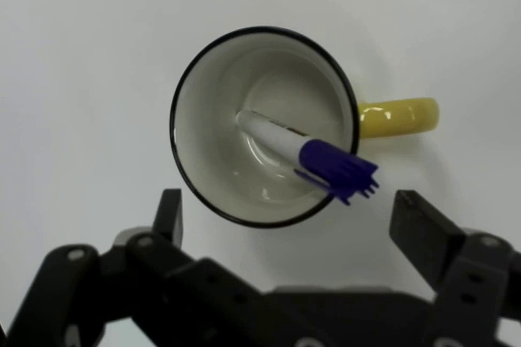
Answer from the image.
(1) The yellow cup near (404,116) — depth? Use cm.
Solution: 17.6 cm
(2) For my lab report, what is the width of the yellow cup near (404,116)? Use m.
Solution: 0.016 m
